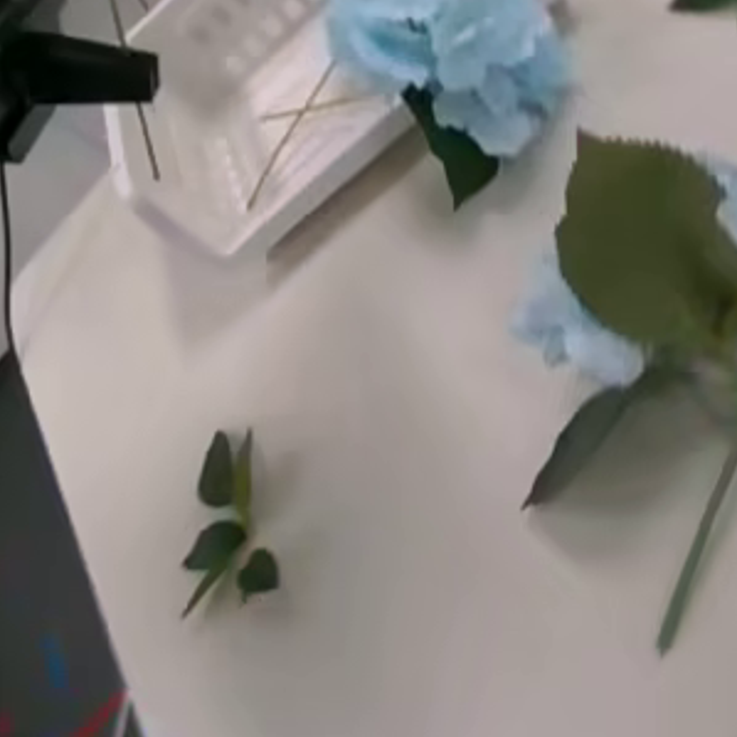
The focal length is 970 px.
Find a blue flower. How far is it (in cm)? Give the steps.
Location: (550, 319)
Edges: (531, 292), (618, 386)
Apparent span = sqrt((618 - 531)^2 + (386 - 292)^2) = 128 px
True span: about 6.0 cm
Depth = focal length * true span / apparent span = 970 * 6.0 / 128 = 45.5 cm
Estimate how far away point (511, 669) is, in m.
0.468
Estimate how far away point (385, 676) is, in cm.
50.7
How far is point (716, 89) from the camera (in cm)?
58.1
